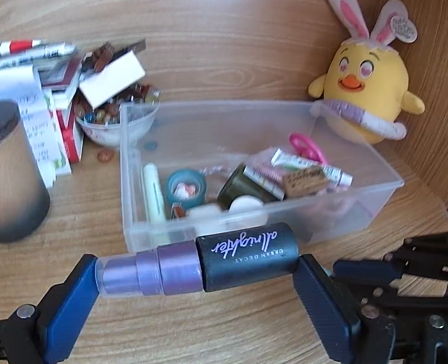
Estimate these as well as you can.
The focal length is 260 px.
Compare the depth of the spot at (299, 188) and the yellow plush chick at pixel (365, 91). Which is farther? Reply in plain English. The farther one is the yellow plush chick at pixel (365, 91).
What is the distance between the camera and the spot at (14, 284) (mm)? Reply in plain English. 159 millimeters or so.
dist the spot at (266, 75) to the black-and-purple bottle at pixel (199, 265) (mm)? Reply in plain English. Best guess: 379 millimeters.
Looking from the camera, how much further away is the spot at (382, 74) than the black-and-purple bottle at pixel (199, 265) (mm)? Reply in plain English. by 211 millimeters
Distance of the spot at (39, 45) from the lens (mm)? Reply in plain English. Its depth is about 226 millimeters.
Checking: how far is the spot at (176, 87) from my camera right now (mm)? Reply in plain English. Approximately 364 millimeters.
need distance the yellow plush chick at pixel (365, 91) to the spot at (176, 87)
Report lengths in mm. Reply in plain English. My estimate is 280 millimeters.
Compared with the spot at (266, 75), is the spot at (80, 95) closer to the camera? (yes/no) yes
